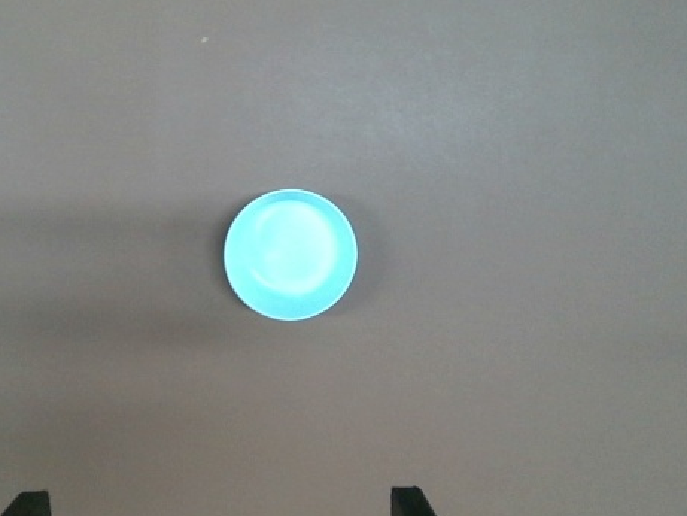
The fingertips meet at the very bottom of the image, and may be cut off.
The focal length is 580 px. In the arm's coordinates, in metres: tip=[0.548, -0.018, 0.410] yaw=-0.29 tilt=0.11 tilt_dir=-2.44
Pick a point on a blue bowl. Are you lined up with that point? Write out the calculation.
Blue bowl: at (291, 252)
Where the gripper would land: (269, 263)
Gap right in the image ≈ 0.021 m
Gap up in the image ≈ 0.010 m
Image right, in the arm's axes = (cos(yaw), sin(yaw)) = (cos(-0.29), sin(-0.29)) = (0.958, -0.286)
Image up, in the arm's axes = (-sin(yaw), cos(yaw)) = (0.286, 0.958)
Move = gap right × image right + gap up × image up = 0.021 × (0.958, -0.286) + 0.010 × (0.286, 0.958) = (0.023, 0.004) m
New position = tip + move = (0.548, -0.018) + (0.023, 0.004) = (0.571, -0.014) m
Distance to move = √(0.023² + 0.004²) = 0.023 m
Lined up (within 0.02 m)? 0.023 ≥ 0.02, so no
